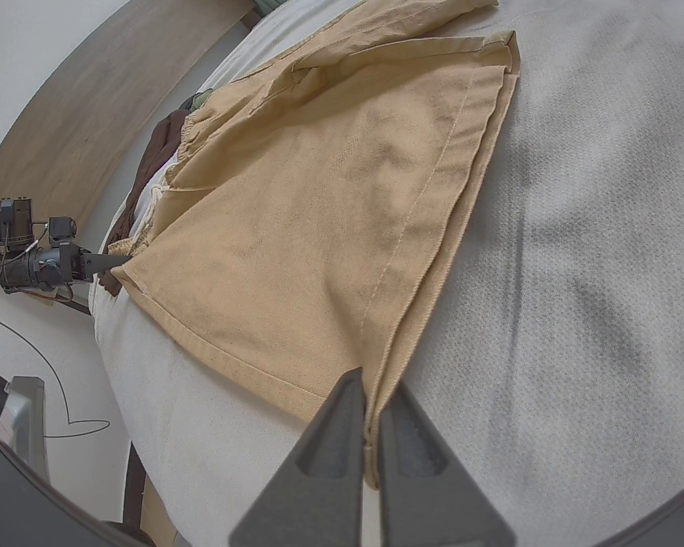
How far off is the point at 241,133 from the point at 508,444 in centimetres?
29.3

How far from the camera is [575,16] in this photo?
0.092 metres

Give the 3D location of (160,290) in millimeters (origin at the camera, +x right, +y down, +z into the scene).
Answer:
(-162, 19, 223)

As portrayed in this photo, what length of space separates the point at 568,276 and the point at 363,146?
0.127m

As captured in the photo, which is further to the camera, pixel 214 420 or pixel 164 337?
pixel 164 337

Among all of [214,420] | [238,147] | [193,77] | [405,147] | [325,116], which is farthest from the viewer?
[193,77]

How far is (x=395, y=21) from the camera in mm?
155

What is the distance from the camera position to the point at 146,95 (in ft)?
2.410

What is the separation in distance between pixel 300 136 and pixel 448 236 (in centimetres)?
16.0

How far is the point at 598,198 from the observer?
0.257 feet

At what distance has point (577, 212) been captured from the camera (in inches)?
3.29

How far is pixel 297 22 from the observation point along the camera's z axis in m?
0.466

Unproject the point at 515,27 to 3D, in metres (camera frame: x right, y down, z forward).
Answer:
(0.124, -0.175, 0.123)

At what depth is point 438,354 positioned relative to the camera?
10.4 centimetres

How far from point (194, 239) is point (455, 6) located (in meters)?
0.300

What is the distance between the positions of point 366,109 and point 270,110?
0.345 ft

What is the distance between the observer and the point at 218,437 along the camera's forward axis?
163 millimetres

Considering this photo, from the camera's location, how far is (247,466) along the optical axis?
14.2 centimetres

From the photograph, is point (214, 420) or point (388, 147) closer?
point (388, 147)

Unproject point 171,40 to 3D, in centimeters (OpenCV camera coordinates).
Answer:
(-69.8, -85.7, 72.7)

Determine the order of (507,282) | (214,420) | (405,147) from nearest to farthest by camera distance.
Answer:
(507,282), (405,147), (214,420)

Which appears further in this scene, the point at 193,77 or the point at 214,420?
the point at 193,77

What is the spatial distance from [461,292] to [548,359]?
4.2cm
